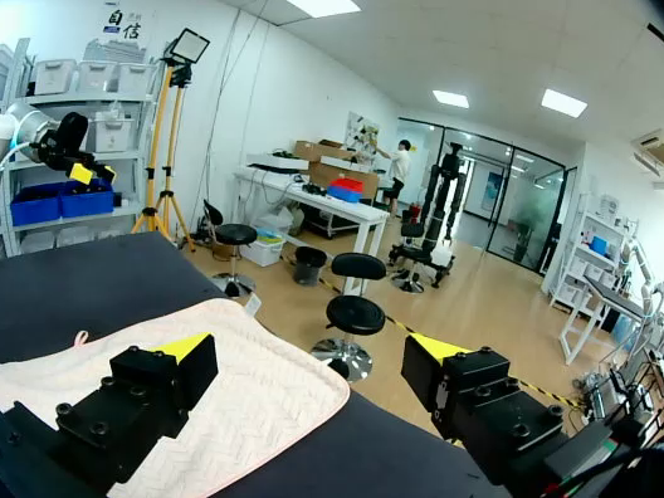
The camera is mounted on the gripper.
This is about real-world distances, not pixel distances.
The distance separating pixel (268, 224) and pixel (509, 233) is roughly 12.9 ft.
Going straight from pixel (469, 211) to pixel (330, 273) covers 10.7 ft.
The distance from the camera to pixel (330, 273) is 7.7 ft.
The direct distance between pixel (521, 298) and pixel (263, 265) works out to 9.8 ft.
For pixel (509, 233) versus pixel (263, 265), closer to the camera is pixel (263, 265).
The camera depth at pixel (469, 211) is 14.0 ft.
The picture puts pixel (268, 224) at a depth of 8.7 ft.
